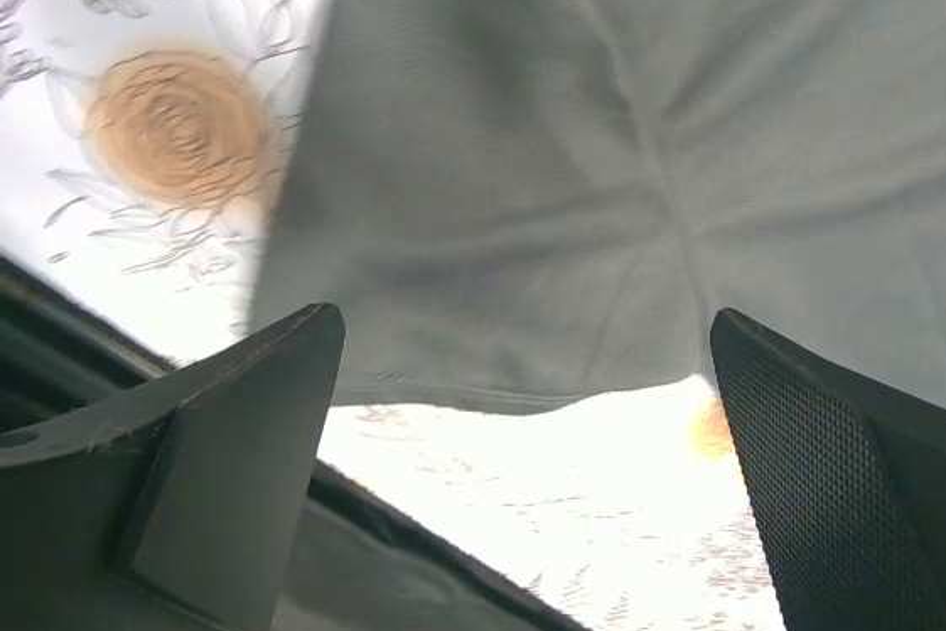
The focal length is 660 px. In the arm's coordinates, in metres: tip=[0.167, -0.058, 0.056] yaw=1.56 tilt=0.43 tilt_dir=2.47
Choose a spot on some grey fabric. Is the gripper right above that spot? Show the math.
Grey fabric: at (646, 83)
Where the gripper would land: (479, 225)
Error right in the image ≈ 0.046 m
Error up in the image ≈ 0.037 m
Image right, in the arm's axes = (cos(yaw), sin(yaw)) = (cos(1.56), sin(1.56)) = (0.011, 1.000)
Image up, in the arm's axes = (-sin(yaw), cos(yaw)) = (-1.000, 0.011)
Move = error right × image right + error up × image up = 0.046 × (0.011, 1.000) + 0.037 × (-1.000, 0.011) = (-0.036, 0.046) m
Target = tip + move = (0.167, -0.058) + (-0.036, 0.046) = (0.131, -0.012) m
Length of the move = √((-0.036)² + 0.046²) = 0.058 m
Lined up (within 0.02 m)? 0.058 ≥ 0.02, so no
